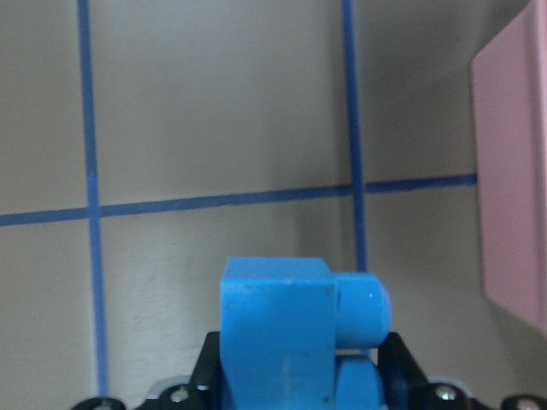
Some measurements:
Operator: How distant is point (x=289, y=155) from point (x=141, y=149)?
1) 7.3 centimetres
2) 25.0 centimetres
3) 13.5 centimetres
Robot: 3) 13.5 centimetres
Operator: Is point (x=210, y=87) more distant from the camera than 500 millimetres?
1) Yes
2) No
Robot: 2) No
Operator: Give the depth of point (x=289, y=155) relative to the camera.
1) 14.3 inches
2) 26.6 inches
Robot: 1) 14.3 inches
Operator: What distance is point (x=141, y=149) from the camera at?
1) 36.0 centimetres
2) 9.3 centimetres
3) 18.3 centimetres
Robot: 1) 36.0 centimetres
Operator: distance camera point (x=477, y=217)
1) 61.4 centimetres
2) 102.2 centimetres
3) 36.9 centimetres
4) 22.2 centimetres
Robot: 3) 36.9 centimetres
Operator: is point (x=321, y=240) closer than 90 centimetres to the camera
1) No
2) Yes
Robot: 2) Yes
